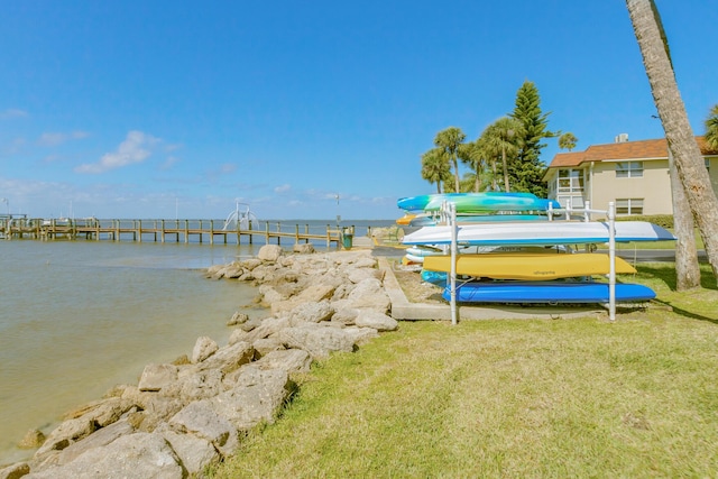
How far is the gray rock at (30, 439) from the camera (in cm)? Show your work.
Opposite edges: (21, 439), (45, 439)
Physical size ≈ 29.8 cm
Size in pixels = 45 - 21 = 24 px
Focal length ≈ 420 px
Distance from the camera = focal length · physical size / size in pixels = 420 · 29.8 / 24 = 521.5 cm
